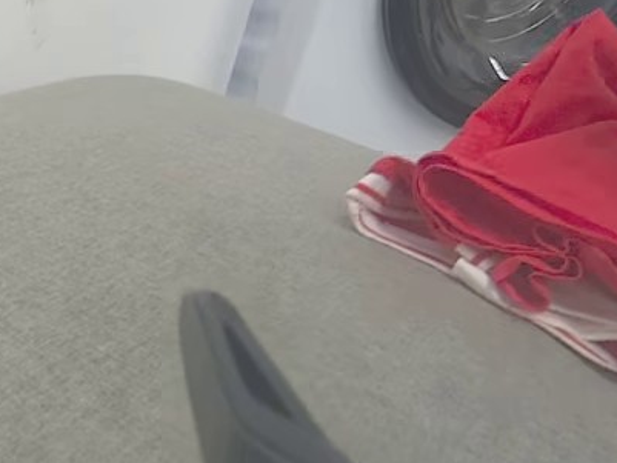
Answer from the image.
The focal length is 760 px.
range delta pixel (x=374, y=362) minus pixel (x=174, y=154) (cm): -13.4
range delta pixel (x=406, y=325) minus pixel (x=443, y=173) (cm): -6.3
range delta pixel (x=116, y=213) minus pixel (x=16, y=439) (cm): 14.6
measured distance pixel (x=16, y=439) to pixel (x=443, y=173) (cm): 26.1
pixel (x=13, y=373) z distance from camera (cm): 21.7
